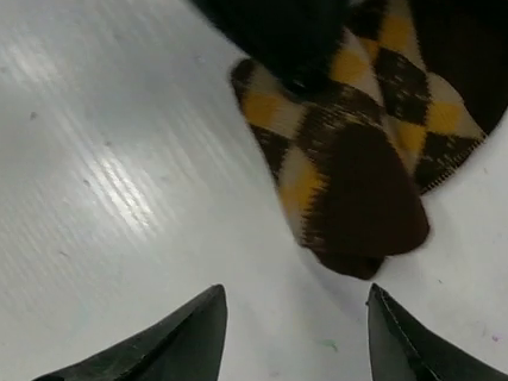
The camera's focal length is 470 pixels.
[request] How much reach is still needed along the approach axis to get level with the brown-and-tan check sock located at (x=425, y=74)? Answer in centimetres. Round it.
[reply] I'd say 10 centimetres.
[request] For the next grasp on the brown-and-tan check sock, shift left or shift right?
[reply] Right, that's it.
